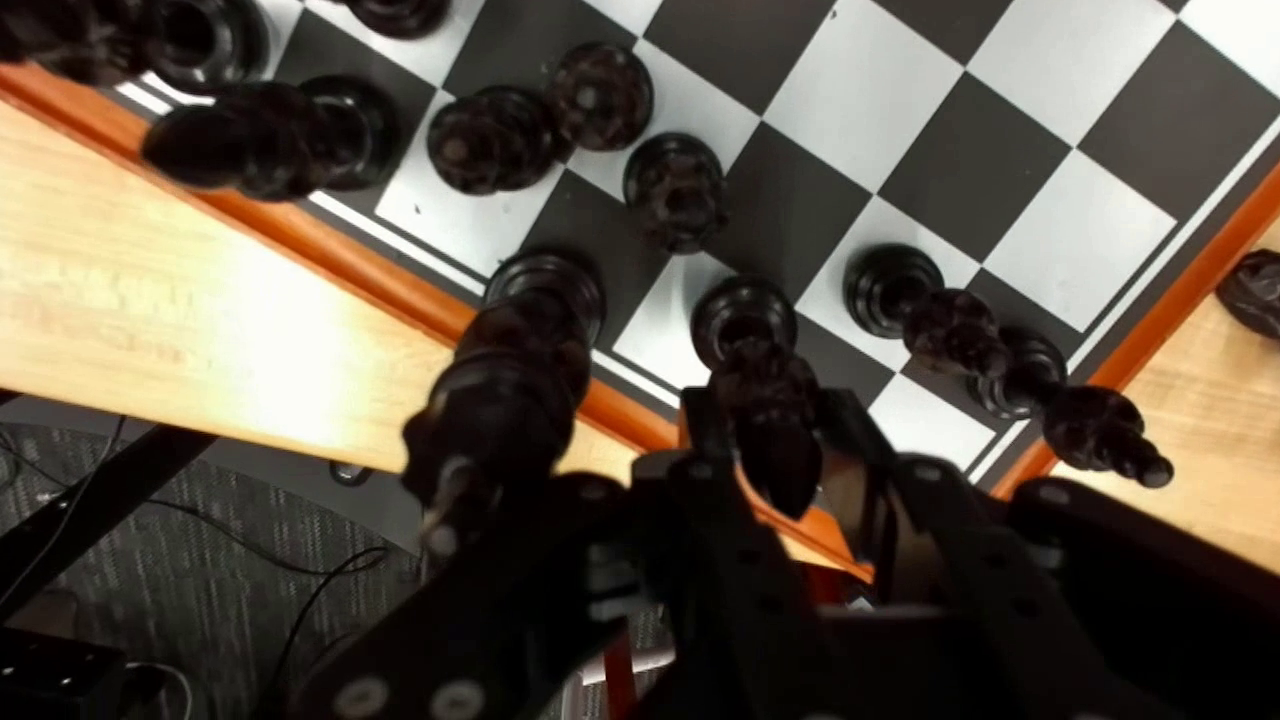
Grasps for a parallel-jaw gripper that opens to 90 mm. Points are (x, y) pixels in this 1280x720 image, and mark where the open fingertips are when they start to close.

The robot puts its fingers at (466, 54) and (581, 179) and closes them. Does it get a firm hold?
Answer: No

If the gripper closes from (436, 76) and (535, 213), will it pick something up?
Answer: Yes

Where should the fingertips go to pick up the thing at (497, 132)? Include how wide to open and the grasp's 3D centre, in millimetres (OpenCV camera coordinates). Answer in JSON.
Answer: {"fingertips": [[463, 49], [520, 229]], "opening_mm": 44, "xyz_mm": [-36, -53, 180]}

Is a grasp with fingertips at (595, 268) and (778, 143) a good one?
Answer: Yes

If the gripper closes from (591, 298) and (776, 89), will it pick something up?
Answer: Yes

